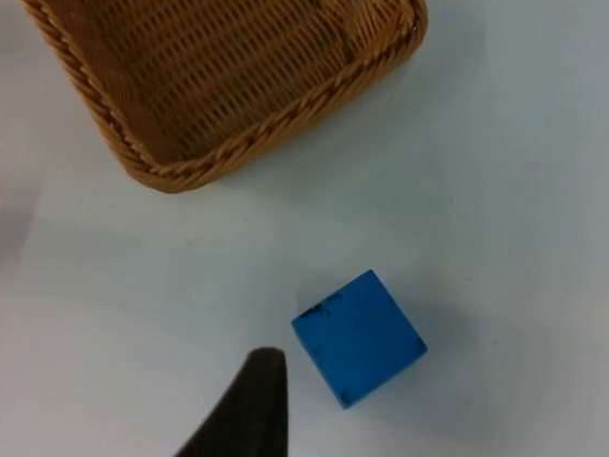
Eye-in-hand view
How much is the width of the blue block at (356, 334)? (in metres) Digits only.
0.049
